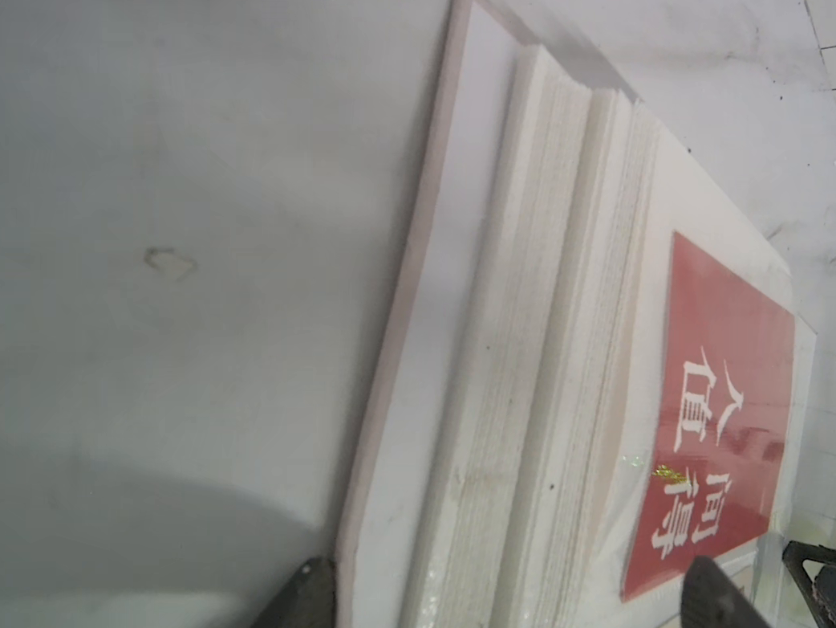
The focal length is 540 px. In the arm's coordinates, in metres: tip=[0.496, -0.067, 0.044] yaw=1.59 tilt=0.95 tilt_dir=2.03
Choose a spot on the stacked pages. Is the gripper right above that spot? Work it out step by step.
Stacked pages: at (531, 332)
Where the gripper would land: (401, 531)
Offset right in the picture ≈ 0.039 m
Offset up in the picture ≈ 0.032 m
Picture right, in the arm's axes = (cos(yaw), sin(yaw)) = (cos(1.59), sin(1.59)) = (-0.019, 1.000)
Picture up, in the arm's axes = (-sin(yaw), cos(yaw)) = (-1.000, -0.019)
Move = offset right · picture right + offset up · picture up = 0.039 · (-0.019, 1.000) + 0.032 · (-1.000, -0.019) = (-0.033, 0.038) m
New position = tip + move = (0.496, -0.067) + (-0.033, 0.038) = (0.463, -0.029) m
Length of the move = √((-0.033)² + 0.038²) = 0.050 m
Lined up (within 0.02 m)? 0.050 ≥ 0.02, so no
